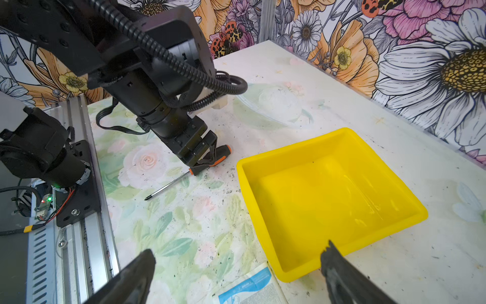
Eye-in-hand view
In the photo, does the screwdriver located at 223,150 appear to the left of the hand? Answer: Yes.
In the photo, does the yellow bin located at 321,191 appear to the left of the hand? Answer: No.
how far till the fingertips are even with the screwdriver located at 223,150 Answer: 27.8 cm.
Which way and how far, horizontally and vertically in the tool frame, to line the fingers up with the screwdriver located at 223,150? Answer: 2.8 cm to the left and 6.2 cm down.
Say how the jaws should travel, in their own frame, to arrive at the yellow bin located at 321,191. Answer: 17.0 cm to the right, 11.8 cm down and 21.3 cm forward.
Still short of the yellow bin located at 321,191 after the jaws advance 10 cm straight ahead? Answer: Yes.
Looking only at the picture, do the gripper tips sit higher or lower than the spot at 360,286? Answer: Higher.
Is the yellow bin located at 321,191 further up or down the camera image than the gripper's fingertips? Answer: Up.
